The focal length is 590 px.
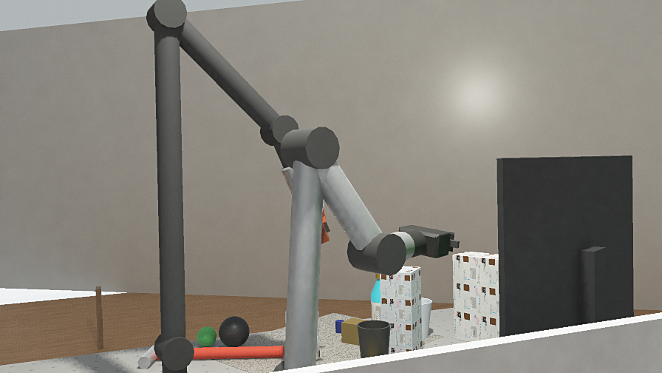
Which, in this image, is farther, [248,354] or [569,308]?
[248,354]

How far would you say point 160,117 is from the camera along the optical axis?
1012 millimetres

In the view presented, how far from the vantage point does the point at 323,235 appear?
45.28 inches

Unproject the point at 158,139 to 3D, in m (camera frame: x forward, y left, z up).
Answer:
(1.016, 0.299, 0.081)

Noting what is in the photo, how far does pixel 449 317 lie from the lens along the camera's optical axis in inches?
63.42

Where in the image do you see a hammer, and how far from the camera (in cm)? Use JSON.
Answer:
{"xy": [220, 354], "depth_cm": 130.1}

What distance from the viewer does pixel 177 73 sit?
3.346ft

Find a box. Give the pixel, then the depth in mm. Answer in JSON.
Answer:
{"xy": [403, 308], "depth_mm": 1241}

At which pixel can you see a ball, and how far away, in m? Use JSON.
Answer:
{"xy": [233, 331], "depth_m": 1.363}

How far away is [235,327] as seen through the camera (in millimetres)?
1367

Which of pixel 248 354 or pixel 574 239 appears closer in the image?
pixel 574 239

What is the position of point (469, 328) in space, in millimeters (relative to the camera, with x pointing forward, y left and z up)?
(1388, -328, -336)

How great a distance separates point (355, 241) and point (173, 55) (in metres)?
0.467

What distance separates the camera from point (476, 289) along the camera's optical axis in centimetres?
137.0

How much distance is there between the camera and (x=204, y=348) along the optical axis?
4.295 ft

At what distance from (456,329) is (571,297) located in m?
0.525

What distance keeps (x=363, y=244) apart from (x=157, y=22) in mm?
527

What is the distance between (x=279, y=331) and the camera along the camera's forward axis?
1523mm

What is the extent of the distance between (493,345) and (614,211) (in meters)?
0.573

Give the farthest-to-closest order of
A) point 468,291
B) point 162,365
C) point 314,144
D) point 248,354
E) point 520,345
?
point 468,291
point 248,354
point 162,365
point 314,144
point 520,345
